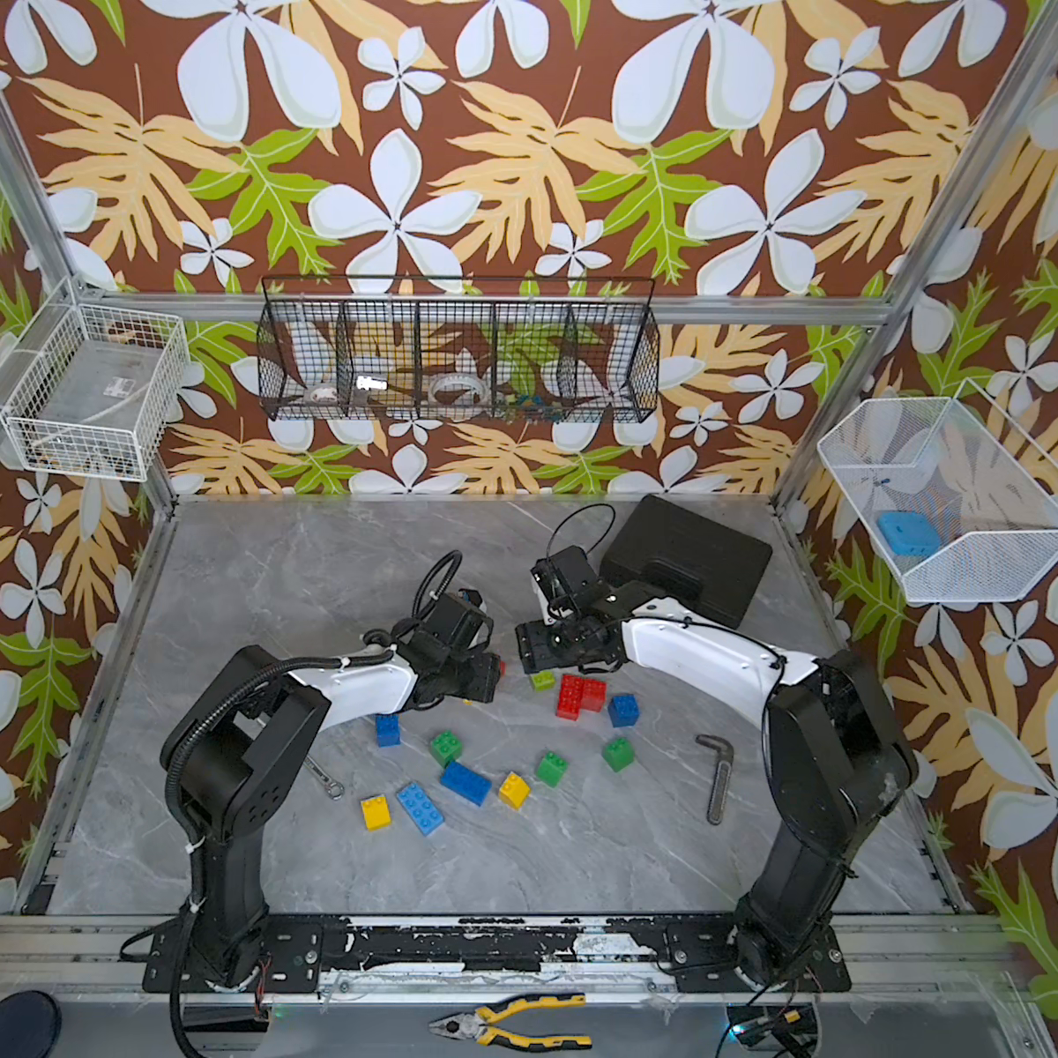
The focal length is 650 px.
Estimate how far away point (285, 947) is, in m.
0.759
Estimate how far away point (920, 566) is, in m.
0.712
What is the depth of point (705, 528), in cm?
112.7
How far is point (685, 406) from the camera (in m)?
1.112
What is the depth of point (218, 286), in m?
0.939
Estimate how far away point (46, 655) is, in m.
0.906
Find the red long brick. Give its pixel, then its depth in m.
(577, 696), 0.949 m
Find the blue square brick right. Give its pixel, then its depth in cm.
(625, 709), 92.9 cm
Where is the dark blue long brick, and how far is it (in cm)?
(475, 786), 87.6 cm
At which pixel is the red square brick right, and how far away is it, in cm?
(592, 693), 93.9 cm
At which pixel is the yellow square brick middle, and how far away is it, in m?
(515, 793), 0.867 m
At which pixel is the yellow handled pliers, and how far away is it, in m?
(480, 1022), 0.706 m
